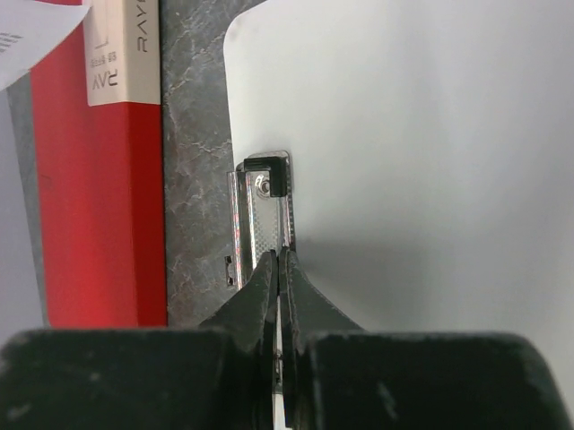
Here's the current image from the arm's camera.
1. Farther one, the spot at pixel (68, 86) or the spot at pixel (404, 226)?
the spot at pixel (68, 86)
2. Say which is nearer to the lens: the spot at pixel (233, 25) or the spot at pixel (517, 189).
the spot at pixel (517, 189)
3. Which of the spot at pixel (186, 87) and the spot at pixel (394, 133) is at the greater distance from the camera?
the spot at pixel (186, 87)
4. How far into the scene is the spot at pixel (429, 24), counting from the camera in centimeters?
11.7 centimetres
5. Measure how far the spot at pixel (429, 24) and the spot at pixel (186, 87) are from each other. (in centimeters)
13.0 centimetres
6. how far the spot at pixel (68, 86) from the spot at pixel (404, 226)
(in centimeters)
26.0 centimetres
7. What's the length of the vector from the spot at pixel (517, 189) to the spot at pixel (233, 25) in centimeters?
12.6 centimetres
